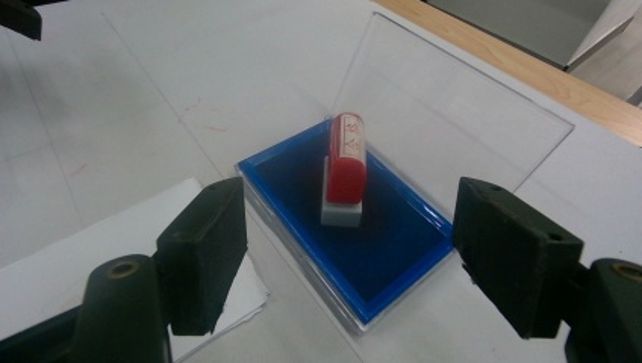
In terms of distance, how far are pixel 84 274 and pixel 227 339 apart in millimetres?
95

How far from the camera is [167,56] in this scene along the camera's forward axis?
332 millimetres

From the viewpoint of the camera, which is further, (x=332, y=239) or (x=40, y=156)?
(x=40, y=156)

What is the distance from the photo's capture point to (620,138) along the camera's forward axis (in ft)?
0.940

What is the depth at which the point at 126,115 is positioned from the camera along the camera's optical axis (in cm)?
27.7

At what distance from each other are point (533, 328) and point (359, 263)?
4.67 inches

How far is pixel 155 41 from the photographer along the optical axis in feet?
1.144

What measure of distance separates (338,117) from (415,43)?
0.070m

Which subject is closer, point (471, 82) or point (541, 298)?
point (541, 298)

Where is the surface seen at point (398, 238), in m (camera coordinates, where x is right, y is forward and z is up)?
(0.047, 0.198, -0.035)

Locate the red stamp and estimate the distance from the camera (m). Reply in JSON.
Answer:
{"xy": [347, 159], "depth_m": 0.164}

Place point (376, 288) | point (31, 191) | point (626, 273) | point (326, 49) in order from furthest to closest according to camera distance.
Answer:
point (326, 49) → point (31, 191) → point (376, 288) → point (626, 273)

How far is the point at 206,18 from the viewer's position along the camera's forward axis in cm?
38.1

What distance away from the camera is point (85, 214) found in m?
0.218

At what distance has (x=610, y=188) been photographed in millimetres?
250

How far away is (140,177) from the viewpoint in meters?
0.238

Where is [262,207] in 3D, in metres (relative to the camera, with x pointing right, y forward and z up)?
(-0.038, 0.220, -0.018)

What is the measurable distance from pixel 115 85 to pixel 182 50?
76 mm
